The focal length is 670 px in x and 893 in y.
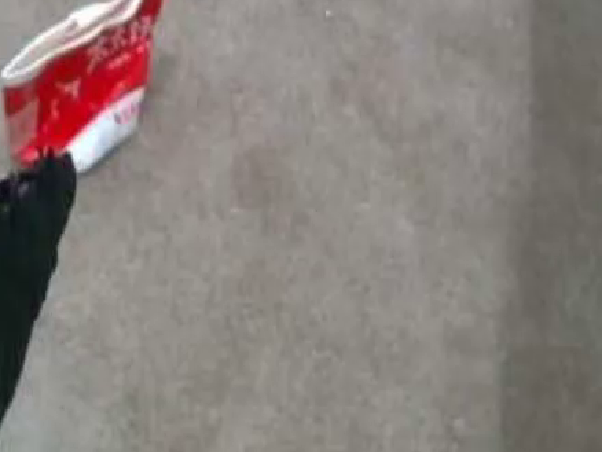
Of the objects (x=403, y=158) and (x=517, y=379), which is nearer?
(x=517, y=379)

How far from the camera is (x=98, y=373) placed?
41.2cm

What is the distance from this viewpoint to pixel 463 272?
51.9 cm

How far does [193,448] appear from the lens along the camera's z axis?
1.312 ft

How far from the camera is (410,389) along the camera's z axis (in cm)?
45.3

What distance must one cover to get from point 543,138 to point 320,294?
283 millimetres

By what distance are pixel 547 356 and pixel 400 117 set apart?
0.674 ft

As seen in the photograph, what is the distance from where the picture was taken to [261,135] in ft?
1.819

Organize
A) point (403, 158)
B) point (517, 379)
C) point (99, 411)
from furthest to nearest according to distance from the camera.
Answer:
point (403, 158)
point (517, 379)
point (99, 411)

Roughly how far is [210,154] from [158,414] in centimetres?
17.9

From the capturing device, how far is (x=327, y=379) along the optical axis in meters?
0.444

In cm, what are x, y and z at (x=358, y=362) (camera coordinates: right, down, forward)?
(3.8, 6.9, 45.7)

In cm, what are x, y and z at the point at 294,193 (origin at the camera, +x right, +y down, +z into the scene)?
(-0.5, -2.0, 52.8)

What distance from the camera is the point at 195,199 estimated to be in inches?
19.82

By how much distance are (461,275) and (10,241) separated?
449 mm

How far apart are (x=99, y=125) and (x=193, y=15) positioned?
0.531 ft

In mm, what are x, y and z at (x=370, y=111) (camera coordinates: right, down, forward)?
(63, -78, 601)

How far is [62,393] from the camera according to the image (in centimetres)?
40.0

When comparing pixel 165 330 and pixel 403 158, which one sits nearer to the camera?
pixel 165 330

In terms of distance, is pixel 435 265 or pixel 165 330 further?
pixel 435 265

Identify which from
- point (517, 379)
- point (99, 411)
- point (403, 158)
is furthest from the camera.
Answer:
point (403, 158)

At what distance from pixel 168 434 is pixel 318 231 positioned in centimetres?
17.1

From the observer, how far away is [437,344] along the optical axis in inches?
18.80
